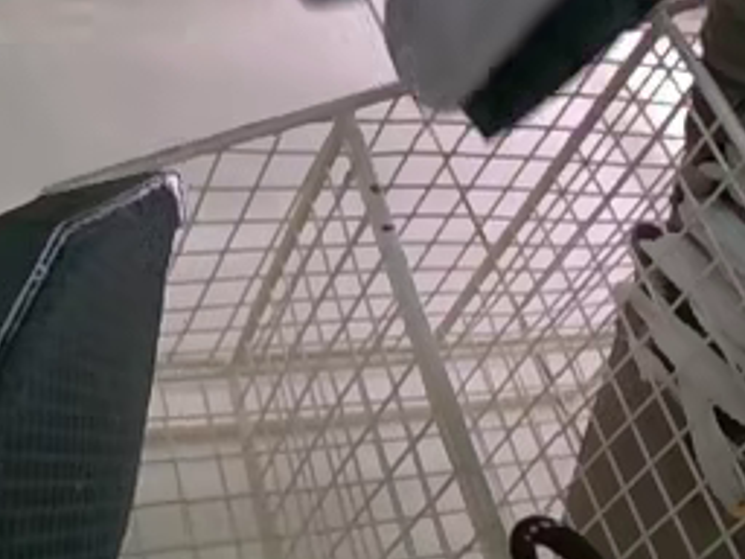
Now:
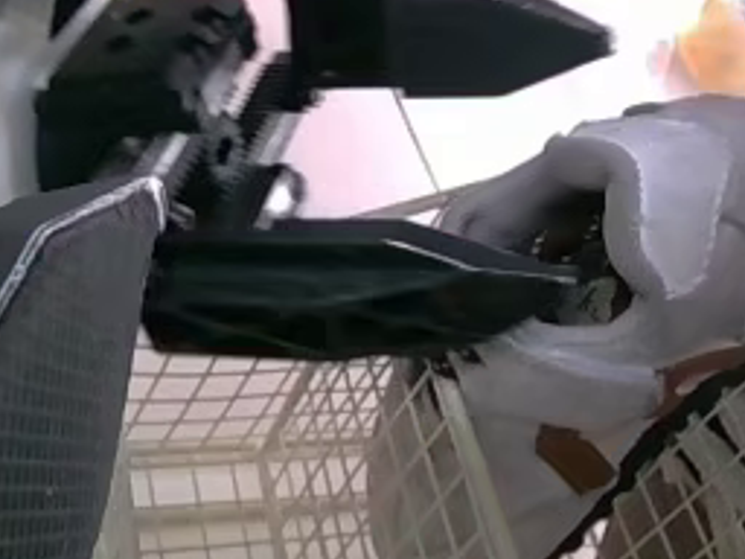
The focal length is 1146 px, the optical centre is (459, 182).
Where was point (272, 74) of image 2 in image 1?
moved
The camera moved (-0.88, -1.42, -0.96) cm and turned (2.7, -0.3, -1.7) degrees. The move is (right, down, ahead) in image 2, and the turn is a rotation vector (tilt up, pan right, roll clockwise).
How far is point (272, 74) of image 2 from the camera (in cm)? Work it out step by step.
Match in image 1: it moved, so can't triangulate
Depth by eye ≈ 24.9 cm
